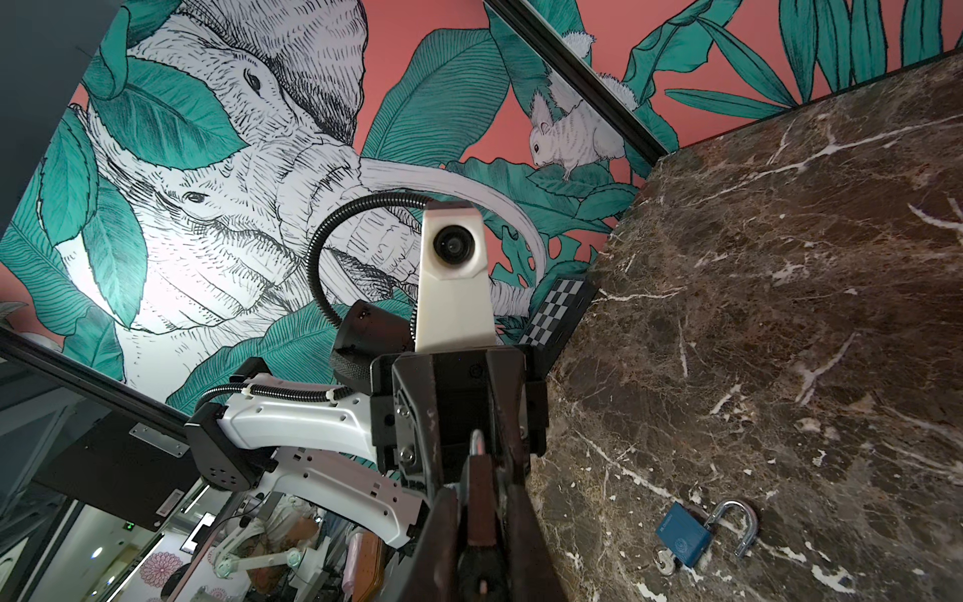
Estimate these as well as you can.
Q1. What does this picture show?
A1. A white and black robot arm is seen over a brown marble-patterned surface with an open padlock on it, in front of a colourful animal mural.

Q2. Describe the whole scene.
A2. A tilted, wide-angle view shows dark gripper parts in the foreground and a white and black robot arm with a camera-like lens facing the viewer. To the right is a brown marbled surface with pale veins, where a small lock lies and a black-and-white checkered board sits at the edge. Behind it, a mural shows an elephant and a squirrel-like animal among green leaves on a coral background, with a cluttered area at the lower left.

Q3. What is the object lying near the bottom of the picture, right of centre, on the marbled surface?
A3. It is a blue padlock with its shackle open.

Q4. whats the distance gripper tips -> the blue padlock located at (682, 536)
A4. Approximately 0.305m.

